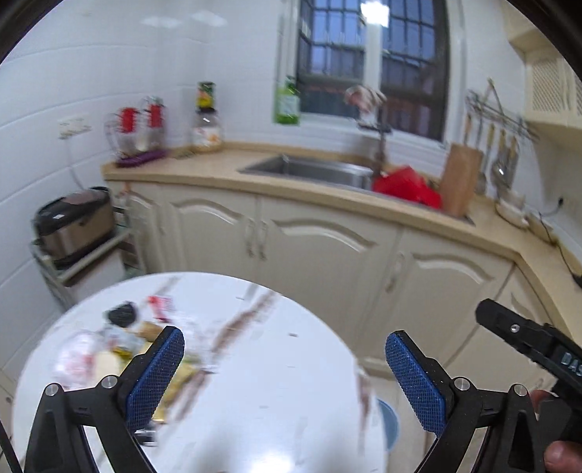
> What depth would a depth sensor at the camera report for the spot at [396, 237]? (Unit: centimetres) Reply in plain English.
Roughly 73cm.
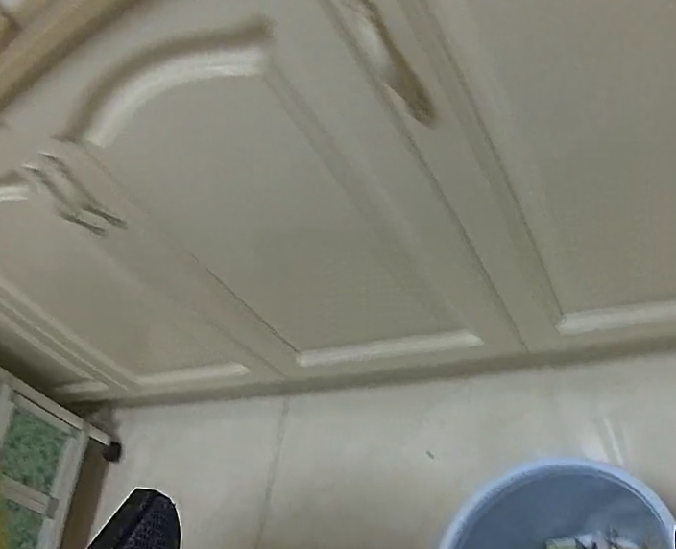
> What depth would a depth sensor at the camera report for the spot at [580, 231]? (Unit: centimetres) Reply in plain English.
Roughly 63cm.
